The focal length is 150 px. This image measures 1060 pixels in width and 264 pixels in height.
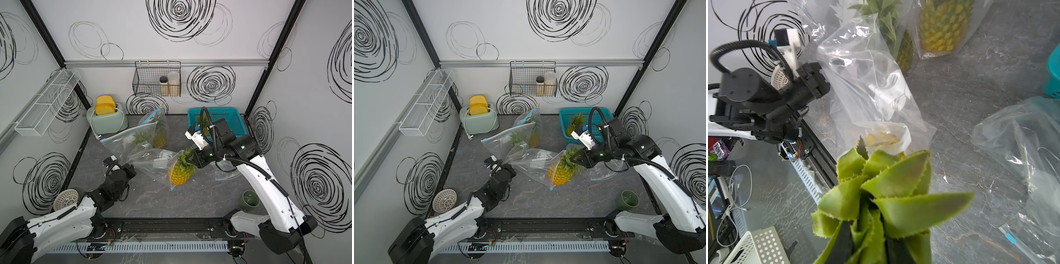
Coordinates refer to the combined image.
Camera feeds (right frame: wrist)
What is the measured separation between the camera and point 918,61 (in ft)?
1.422

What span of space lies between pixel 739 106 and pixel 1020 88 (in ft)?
1.865

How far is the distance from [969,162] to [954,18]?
0.928ft

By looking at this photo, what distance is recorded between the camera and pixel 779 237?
1.561ft

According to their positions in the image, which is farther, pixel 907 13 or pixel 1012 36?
pixel 1012 36

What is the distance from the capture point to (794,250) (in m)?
0.451

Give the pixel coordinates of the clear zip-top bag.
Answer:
(874,91)

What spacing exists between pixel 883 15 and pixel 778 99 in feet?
0.828

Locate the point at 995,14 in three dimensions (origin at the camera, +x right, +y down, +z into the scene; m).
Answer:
(0.271, -0.271, 0.393)

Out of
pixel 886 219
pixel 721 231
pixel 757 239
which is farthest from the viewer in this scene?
pixel 721 231

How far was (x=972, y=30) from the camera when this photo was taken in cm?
38.7

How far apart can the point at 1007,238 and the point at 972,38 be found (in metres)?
0.428

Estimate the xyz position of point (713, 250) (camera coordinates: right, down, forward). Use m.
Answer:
(-0.714, 0.465, 0.544)

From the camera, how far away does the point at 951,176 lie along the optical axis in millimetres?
362

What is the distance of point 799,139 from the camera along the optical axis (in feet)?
1.671

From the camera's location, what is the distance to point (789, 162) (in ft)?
1.694

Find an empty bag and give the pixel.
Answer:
(1039, 160)

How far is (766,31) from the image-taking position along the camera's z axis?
1.727 feet

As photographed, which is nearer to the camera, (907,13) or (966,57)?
(907,13)
